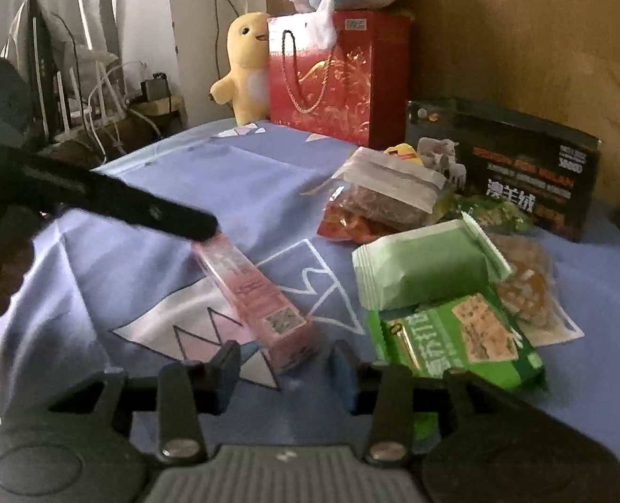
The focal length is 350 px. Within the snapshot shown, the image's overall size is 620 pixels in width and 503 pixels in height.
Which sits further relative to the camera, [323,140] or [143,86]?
[143,86]

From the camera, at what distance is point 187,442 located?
2.08 inches

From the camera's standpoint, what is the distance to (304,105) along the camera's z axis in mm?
498

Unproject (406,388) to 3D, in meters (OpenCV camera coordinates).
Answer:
(0.025, 0.035, 0.082)

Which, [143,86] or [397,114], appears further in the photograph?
[143,86]

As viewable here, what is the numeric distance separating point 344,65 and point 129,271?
369 millimetres

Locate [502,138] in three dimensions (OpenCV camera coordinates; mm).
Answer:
(170, -100, 263)

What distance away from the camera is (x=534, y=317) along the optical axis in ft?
0.547

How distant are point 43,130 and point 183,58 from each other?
1.178ft

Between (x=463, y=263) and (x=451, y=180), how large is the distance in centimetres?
16.9

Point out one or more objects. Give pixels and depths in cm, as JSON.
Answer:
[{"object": "bright green cracker pack", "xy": [458, 339], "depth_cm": 14.1}, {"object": "red gift bag", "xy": [331, 77], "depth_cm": 44.2}, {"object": "blue cloth", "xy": [181, 180], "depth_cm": 38.5}, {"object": "pale green packet", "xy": [425, 264], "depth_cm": 18.4}, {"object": "dark box", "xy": [519, 170], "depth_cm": 26.1}, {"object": "long pink snack box", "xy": [256, 297], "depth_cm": 16.7}]

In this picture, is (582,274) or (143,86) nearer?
(582,274)

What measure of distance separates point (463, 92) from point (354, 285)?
15.56 inches

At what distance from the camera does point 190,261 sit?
24.1 centimetres

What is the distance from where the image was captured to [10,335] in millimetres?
178

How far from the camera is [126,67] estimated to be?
2.727ft

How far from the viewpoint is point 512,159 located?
10.35 inches

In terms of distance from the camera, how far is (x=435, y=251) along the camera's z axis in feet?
0.620
